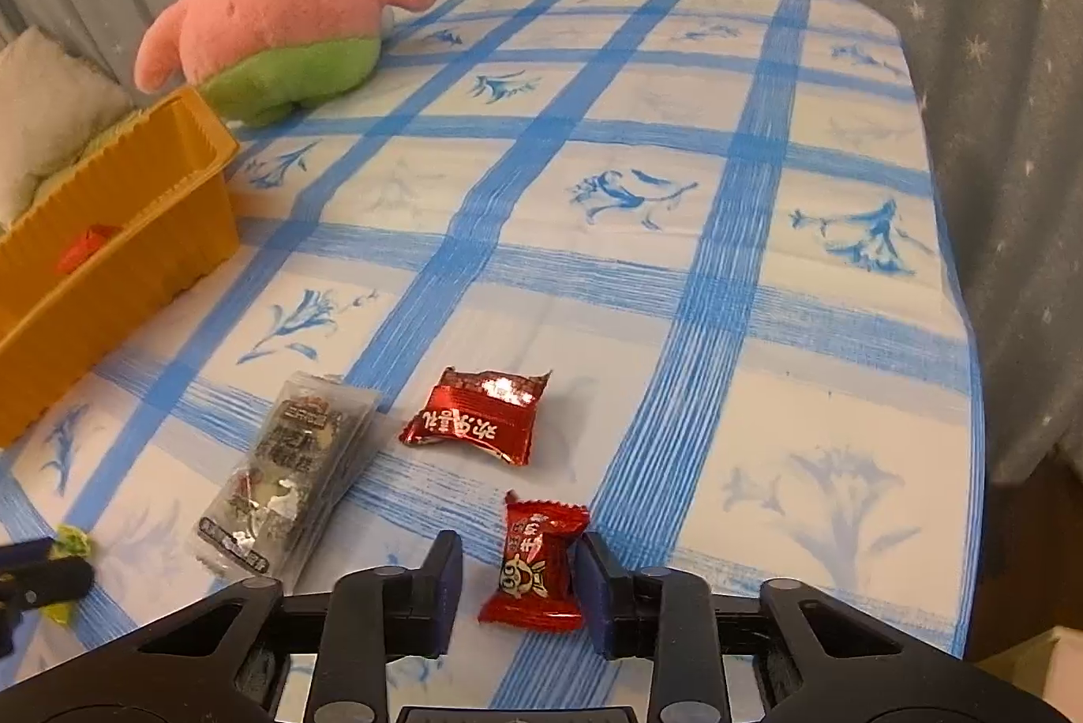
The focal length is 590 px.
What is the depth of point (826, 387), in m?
0.186
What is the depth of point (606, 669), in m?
0.153
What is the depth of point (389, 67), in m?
0.435
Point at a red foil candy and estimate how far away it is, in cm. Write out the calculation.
Position in the image: (533, 597)
Opposite edges: (528, 628), (552, 502)
Size in pixels = √((552 − 528)² + (628 − 502)²) = 128 px
Actual size ≈ 3.7 cm
Distance = focal length × actual size / size in pixels = 590 × 3.7 / 128 = 17.1 cm
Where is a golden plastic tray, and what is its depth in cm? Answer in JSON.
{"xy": [24, 330], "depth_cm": 22.7}
